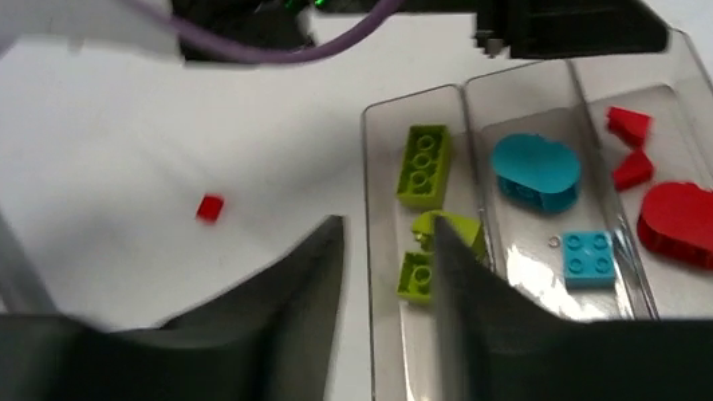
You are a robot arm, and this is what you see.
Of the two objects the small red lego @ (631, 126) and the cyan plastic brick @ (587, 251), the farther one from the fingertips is the small red lego.
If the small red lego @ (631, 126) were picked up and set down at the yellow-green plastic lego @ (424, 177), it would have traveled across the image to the left.
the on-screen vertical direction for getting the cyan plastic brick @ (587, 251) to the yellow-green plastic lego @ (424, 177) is up
